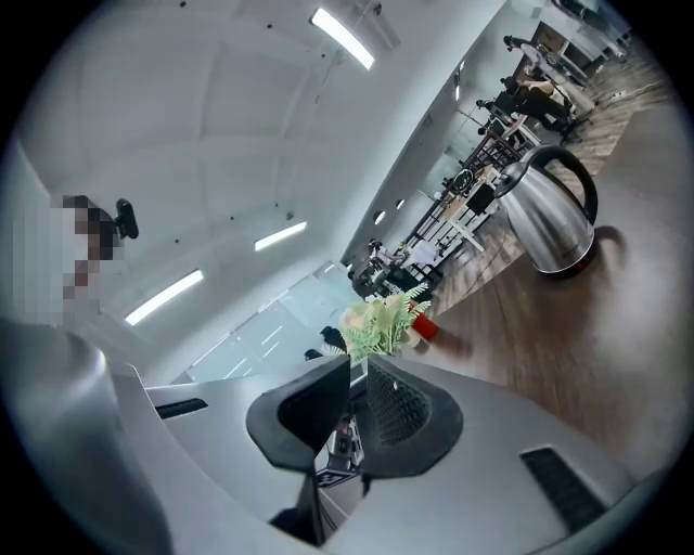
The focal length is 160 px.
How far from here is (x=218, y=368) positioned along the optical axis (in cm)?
203.4

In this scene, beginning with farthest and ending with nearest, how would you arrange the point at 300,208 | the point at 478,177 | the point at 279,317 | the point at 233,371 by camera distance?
the point at 300,208 > the point at 279,317 > the point at 233,371 > the point at 478,177

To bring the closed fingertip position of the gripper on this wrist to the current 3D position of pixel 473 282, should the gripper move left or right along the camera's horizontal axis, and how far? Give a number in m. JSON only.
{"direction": "right", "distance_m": 1.403}

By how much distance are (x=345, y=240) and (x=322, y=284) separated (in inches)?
50.31

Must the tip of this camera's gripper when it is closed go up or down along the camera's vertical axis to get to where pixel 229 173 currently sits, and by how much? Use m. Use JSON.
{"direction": "up", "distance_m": 1.568}

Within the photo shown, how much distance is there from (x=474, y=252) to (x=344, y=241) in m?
2.95

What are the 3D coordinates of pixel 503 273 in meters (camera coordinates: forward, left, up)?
(0.365, -0.415, 0.009)

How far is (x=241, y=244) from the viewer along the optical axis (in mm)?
2769

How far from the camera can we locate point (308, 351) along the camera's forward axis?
2399 millimetres

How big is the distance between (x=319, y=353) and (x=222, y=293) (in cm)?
223.0

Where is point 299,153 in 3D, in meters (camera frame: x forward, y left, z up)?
(2.565, 1.020, 2.307)

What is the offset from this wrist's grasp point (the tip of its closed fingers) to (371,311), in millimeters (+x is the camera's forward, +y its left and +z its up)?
(129, -32, 2)

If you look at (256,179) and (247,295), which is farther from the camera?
(247,295)

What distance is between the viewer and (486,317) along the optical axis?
1.093ft

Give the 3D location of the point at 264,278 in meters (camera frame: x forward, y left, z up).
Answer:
(3.341, 1.983, -0.029)

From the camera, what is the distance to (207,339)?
2169 millimetres

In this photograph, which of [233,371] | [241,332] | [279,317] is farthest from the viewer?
[279,317]

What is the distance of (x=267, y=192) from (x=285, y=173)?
19.55 inches

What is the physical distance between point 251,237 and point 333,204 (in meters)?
1.97

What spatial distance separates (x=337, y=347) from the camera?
9.209ft

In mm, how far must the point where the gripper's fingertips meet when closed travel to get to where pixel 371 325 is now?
124

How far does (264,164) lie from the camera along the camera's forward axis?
7.246ft

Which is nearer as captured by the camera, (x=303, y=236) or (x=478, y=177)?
(x=478, y=177)

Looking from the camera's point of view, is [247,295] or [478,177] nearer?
[478,177]

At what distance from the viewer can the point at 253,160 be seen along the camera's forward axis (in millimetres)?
2013

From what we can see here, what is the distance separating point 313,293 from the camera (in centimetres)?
360.6

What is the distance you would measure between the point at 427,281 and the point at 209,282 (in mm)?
4218
